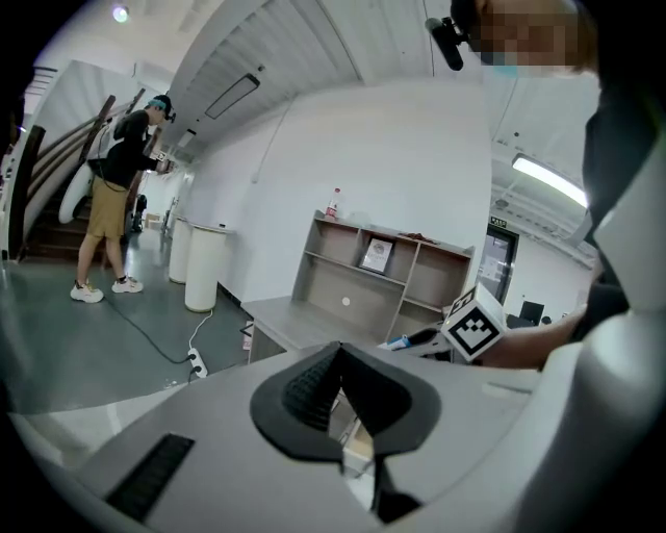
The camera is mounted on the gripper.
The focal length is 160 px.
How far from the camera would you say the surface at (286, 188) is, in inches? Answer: 48.9 inches.
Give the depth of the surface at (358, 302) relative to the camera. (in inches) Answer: 36.8 inches.
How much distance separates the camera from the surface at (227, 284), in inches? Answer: 61.8 inches.
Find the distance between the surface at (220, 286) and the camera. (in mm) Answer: 1648 millimeters.
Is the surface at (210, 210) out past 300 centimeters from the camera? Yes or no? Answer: No.
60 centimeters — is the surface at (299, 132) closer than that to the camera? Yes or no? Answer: No.
